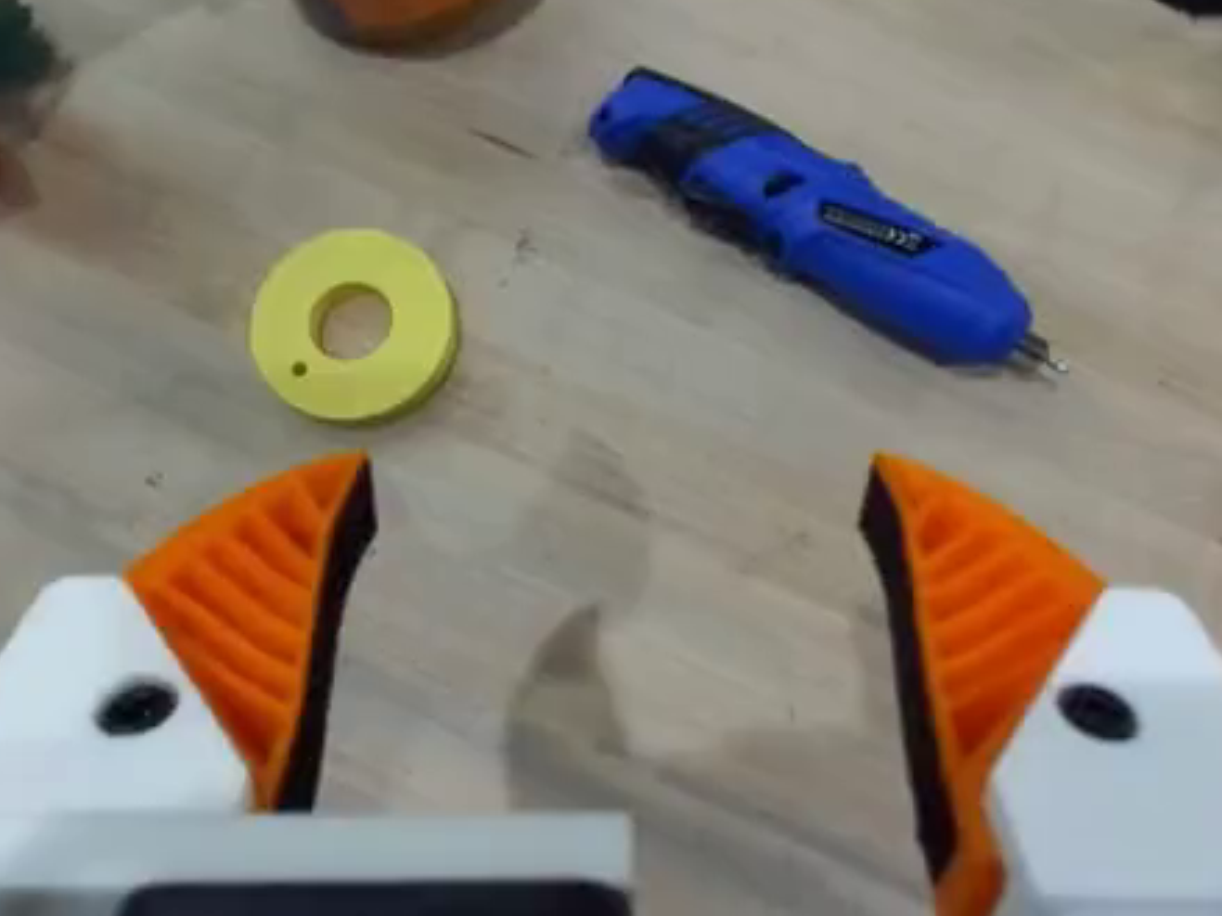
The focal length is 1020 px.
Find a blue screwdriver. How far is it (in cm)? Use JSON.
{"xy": [775, 196], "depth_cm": 43.2}
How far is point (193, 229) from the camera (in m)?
0.480
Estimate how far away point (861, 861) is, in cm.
39.8
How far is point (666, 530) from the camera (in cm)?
43.5
